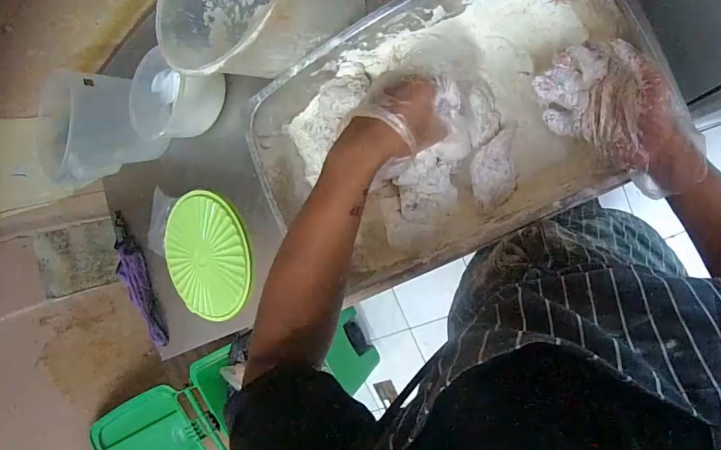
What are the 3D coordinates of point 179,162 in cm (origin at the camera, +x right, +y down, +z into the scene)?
(-40.4, -13.5, 85.4)

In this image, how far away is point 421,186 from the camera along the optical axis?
515mm

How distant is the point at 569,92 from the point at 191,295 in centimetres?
80.2

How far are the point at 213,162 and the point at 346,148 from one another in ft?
1.769

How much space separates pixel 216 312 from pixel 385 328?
0.868 m

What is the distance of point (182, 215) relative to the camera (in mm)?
829

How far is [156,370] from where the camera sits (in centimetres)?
153.6

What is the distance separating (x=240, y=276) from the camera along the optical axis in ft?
2.535

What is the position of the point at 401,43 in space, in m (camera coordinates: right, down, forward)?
(0.045, -0.253, 0.549)

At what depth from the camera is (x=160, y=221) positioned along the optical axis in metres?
0.877

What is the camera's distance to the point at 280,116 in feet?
2.103

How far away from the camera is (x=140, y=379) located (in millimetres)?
1515

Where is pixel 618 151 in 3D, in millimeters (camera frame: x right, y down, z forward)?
(251, -78, 358)

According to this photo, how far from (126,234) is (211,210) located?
1.183 ft

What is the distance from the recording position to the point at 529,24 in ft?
1.654

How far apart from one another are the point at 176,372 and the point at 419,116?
1544 millimetres

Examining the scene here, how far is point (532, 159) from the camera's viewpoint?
51.3 centimetres
